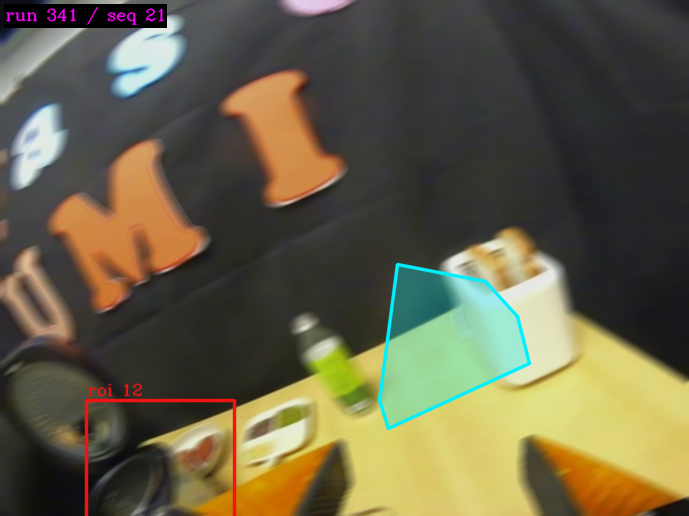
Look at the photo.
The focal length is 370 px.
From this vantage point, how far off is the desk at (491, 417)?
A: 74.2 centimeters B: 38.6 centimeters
B
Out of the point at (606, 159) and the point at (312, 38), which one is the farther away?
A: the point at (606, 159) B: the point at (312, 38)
B
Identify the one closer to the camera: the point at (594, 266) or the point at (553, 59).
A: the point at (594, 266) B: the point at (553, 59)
B
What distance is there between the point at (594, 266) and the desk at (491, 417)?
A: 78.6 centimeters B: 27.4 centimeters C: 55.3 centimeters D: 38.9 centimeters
C
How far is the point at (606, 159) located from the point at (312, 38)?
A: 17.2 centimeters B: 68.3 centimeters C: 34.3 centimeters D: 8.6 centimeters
B
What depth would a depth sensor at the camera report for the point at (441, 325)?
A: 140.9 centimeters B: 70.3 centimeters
B
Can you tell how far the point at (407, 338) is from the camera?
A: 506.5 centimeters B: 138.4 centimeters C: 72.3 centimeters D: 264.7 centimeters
C
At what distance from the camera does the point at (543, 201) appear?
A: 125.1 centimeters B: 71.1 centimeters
B
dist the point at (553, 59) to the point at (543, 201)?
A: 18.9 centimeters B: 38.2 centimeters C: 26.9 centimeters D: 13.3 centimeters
B
